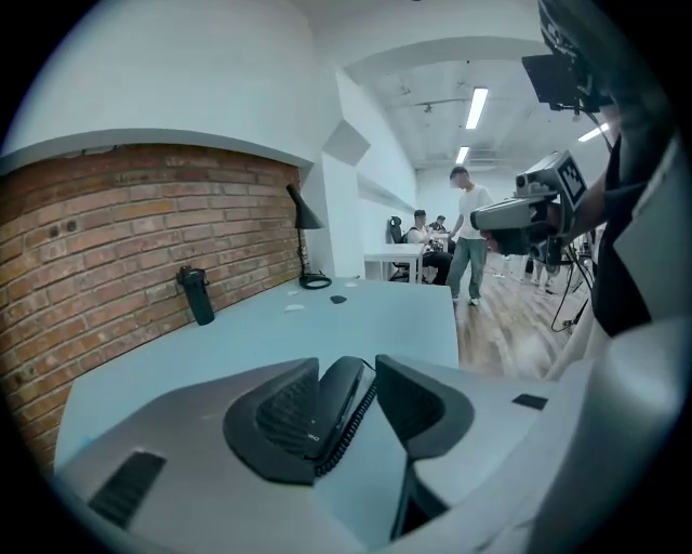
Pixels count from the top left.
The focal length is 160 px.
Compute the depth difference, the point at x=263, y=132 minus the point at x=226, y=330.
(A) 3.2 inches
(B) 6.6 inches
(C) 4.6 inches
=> A
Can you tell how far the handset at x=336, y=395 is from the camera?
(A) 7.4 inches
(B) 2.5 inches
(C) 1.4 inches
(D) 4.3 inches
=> A
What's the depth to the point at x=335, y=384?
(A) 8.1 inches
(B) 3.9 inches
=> A
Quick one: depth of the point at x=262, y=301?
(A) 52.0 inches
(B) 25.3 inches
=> B
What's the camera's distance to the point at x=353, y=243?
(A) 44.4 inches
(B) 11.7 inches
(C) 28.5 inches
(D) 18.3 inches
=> A
